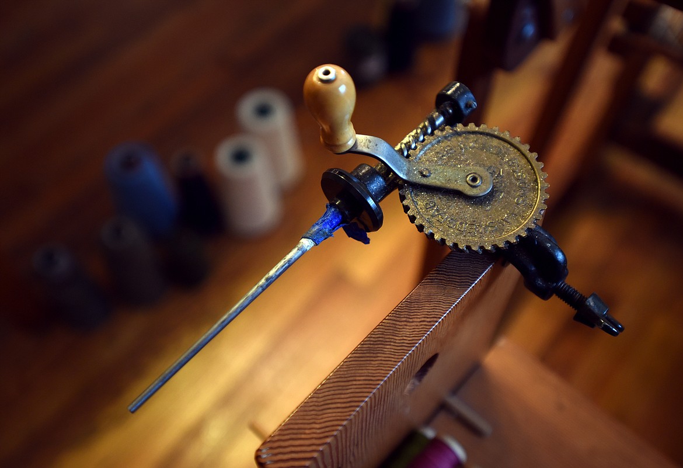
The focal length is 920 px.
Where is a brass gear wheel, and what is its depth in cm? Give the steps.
Position in the image: (487, 208)
Endpoints: (399, 190), (546, 188)
Apparent size = sqrt((546 - 399)**2 + (190 - 188)**2) = 147 px
True size ~ 8.9 cm
Depth = focal length * true size / apparent size = 920 * 8.9 / 147 = 55.7 cm
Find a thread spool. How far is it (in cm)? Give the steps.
Position in the image: (274, 131)
Endpoints: (254, 89), (296, 182)
Apparent size = sqrt((296 - 254)**2 + (182 - 89)**2) = 102 px
True size ~ 12.5 cm
Depth = focal length * true size / apparent size = 920 * 12.5 / 102 = 112.7 cm
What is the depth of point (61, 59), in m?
1.372
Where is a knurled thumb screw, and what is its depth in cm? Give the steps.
Position in the image: (588, 309)
Endpoints: (555, 285), (621, 332)
Apparent size = sqrt((621 - 555)**2 + (332 - 285)**2) = 81 px
True size ~ 4.9 cm
Depth = focal length * true size / apparent size = 920 * 4.9 / 81 = 55.7 cm
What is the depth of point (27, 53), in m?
1.377
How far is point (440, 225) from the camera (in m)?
0.545
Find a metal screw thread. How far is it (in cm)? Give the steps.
Position in the image: (425, 129)
Endpoints: (398, 152), (451, 105)
Apparent size = sqrt((451 - 398)**2 + (152 - 105)**2) = 71 px
True size ~ 4.4 cm
Depth = focal length * true size / apparent size = 920 * 4.4 / 71 = 57.0 cm
